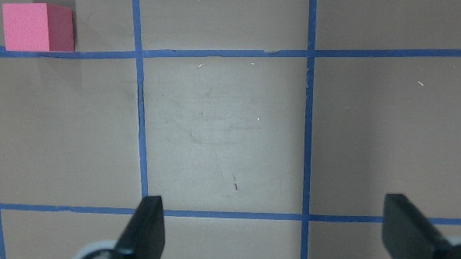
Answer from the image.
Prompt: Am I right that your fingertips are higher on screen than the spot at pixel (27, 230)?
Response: Yes.

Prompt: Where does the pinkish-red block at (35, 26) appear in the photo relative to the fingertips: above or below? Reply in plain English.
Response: The pinkish-red block at (35, 26) appears above the fingertips in the photo.

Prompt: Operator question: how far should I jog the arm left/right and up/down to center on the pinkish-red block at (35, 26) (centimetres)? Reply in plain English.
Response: I'd say 28.6 cm left and 8.2 cm up.

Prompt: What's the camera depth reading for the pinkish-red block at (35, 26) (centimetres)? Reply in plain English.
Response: Approximately 46.2 cm.

